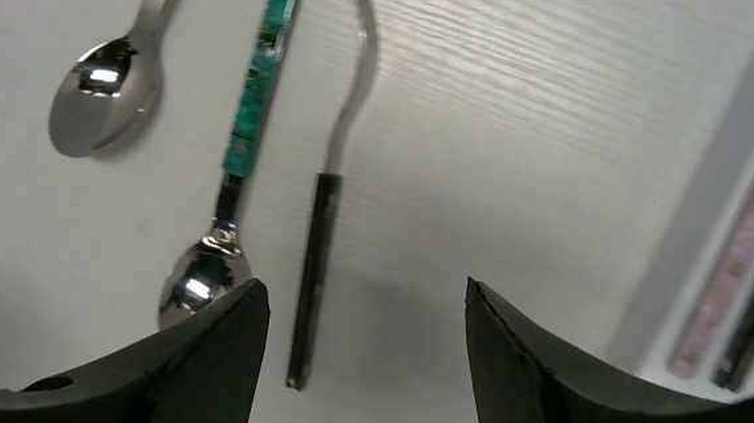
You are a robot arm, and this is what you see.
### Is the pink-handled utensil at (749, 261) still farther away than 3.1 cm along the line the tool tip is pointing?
Yes

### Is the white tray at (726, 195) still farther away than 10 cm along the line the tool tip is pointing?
No

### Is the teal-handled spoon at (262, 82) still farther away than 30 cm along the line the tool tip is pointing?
No

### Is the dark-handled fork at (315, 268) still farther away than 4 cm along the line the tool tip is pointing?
Yes

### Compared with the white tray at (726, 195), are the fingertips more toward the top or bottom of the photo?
Bottom

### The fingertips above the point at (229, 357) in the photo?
Yes

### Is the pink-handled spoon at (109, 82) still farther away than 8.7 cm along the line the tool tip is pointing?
Yes

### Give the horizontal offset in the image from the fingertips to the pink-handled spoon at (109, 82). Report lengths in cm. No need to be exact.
left by 12

